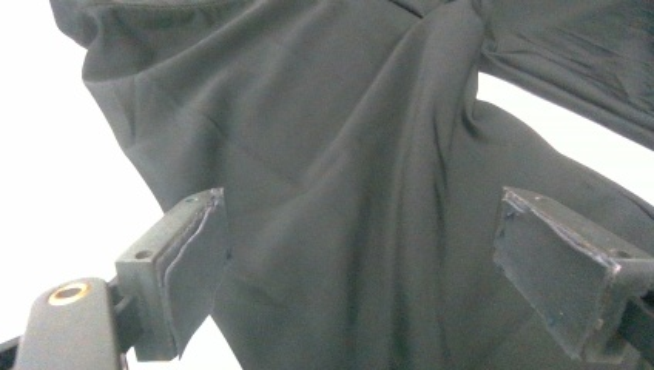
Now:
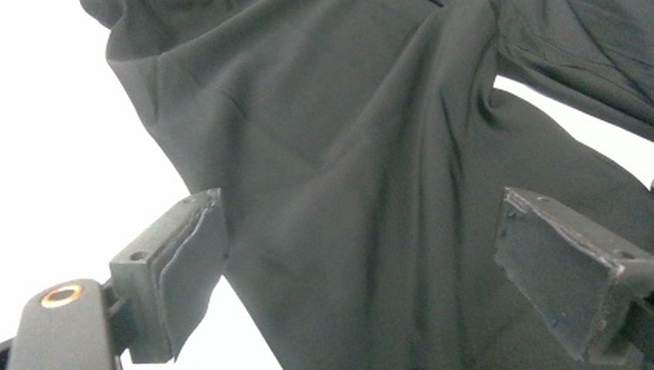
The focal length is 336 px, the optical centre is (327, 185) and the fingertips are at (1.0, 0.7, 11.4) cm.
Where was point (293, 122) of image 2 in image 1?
[274, 140]
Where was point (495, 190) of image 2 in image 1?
[479, 204]
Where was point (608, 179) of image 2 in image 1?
[591, 191]
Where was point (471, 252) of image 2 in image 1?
[454, 266]
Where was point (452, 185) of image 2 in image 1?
[436, 201]
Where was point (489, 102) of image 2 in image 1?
[472, 114]
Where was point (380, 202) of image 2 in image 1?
[361, 220]
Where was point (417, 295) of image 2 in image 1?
[398, 314]
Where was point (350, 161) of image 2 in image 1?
[332, 178]
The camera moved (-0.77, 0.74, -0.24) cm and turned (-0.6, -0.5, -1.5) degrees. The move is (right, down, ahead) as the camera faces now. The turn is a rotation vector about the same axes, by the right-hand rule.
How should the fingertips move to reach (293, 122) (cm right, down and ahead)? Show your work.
Match in image 1: (274, 140)
Lens distortion: small
With the camera's turn undone = (274, 140) rotated by (0.6, 0.5, 1.5) degrees = (278, 135)
Disparity in x = 278 - 293 = -15 px
Pixels from centre = 278 - 327 = -49 px
Depth = (focal length · move right - pixels from centre · move ahead) / disparity = (336 · (-0.77) - (-49) · (-0.24)) / (-15) = (-258.72 - 11.76) / (-15) = -270.48 / (-15) = 18.0 cm
Right of the camera = (x - centre x) · depth / focal length = (293 - 327) · 18.0 / 336 = -1.8 cm
Down from the camera = (y - centre y) · depth / focal length = (122 - 185) · 18.0 / 336 = -3.4 cm
From the fingertips = (right, down, depth) - fingertips = (-1.8, -3.4, 18.0) - (1.0, 0.7, 11.4) = (-2.8, -4.1, 6.6) cm
Between the fingers? no
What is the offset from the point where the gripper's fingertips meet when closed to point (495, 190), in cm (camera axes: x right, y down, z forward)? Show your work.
Match in image 1: (479, 204)
Lens distortion: small
With the camera's turn undone = (479, 204) rotated by (0.6, 0.5, 1.5) degrees = (482, 205)
Disparity in y = 205 - 190 = 15 px
Pixels from centre = 205 - 185 = 20 px
Depth = (focal length · move down - pixels from centre · move ahead) / disparity = (336 · 0.74 - 20 · (-0.24)) / 15 = (248.64 - (-4.8)) / 15 = 253.44 / 15 = 16.9 cm
Right of the camera = (x - centre x) · depth / focal length = (495 - 327) · 16.9 / 336 = 8.4 cm
Down from the camera = (y - centre y) · depth / focal length = (190 - 185) · 16.9 / 336 = 0.3 cm
From the fingertips = (right, down, depth) - fingertips = (8.4, 0.3, 16.9) - (1.0, 0.7, 11.4) = (7.4, -0.4, 5.5) cm
Between the fingers? no
